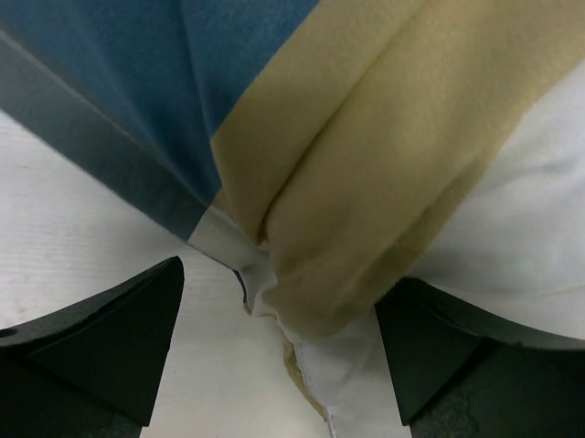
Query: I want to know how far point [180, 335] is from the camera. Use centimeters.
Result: 23.5 centimeters.
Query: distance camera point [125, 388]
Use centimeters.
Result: 9.8 centimeters.
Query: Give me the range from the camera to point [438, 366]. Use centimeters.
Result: 8.3 centimeters.
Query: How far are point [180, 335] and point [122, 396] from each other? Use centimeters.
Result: 14.5 centimeters.
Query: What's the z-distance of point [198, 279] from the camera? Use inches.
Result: 9.1 inches.
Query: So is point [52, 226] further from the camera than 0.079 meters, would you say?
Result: Yes.
